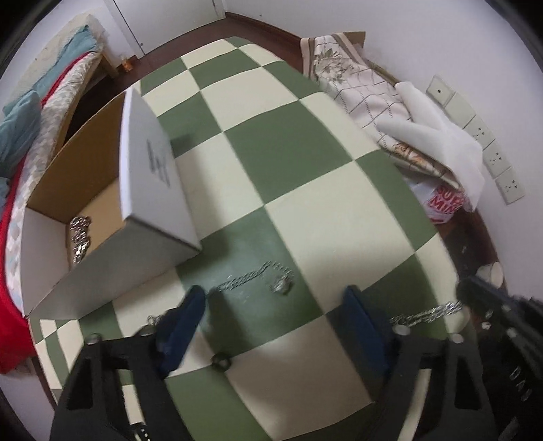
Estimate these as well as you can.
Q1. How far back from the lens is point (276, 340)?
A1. 11.3 centimetres, roughly.

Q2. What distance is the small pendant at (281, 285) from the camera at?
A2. It's roughly 12.3 centimetres from the lens.

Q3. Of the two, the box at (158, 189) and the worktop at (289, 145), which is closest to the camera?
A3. Going with the box.

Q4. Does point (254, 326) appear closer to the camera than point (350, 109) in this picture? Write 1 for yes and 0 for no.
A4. 1

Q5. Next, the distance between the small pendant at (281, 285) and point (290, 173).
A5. It comes to 7.7 centimetres.

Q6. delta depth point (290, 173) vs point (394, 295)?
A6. It's 3.3 centimetres farther away.

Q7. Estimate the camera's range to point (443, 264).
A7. About 11.3 centimetres.

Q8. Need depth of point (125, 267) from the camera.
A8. It's 9.8 centimetres away.

